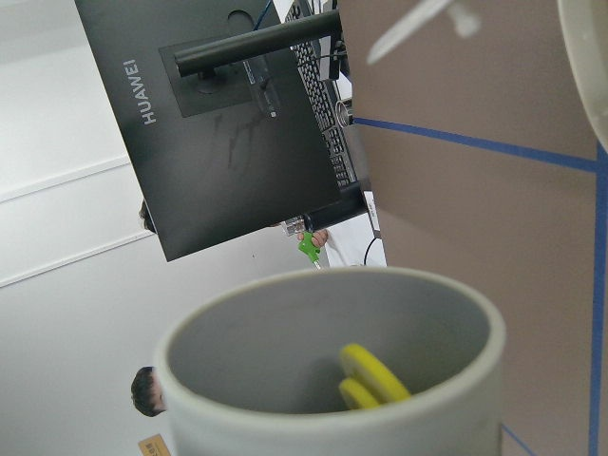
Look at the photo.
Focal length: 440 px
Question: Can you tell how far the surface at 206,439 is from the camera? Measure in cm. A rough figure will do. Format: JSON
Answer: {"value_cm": 9}

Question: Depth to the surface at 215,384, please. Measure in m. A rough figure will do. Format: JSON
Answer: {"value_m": 0.13}

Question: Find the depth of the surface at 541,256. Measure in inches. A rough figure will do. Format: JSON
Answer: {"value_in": 16}

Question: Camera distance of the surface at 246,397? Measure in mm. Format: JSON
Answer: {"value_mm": 136}

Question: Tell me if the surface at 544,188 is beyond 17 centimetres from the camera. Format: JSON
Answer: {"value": true}

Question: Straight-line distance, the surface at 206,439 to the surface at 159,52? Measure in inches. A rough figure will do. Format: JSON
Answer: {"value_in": 29}

